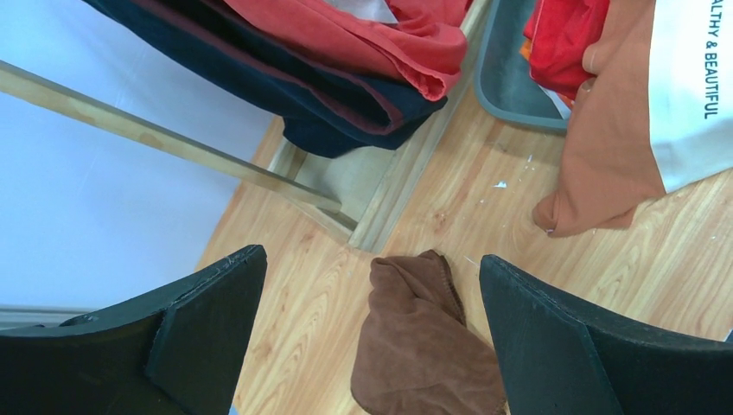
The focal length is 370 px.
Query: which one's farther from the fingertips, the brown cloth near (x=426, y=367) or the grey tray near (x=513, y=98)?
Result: grey tray
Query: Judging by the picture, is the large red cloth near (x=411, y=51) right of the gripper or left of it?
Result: right
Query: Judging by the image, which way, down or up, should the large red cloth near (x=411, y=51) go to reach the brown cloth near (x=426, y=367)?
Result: down
